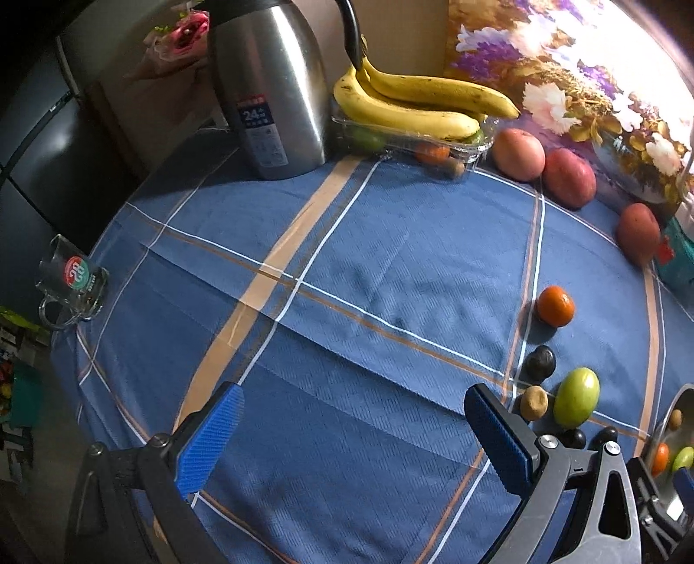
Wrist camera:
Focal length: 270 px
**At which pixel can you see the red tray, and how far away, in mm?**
I can't spot any red tray.

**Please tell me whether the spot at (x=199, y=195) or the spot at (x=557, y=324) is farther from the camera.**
The spot at (x=199, y=195).

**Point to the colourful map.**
I'd need a view that shows the colourful map, and this one doesn't.

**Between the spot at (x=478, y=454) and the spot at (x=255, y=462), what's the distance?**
170 mm.

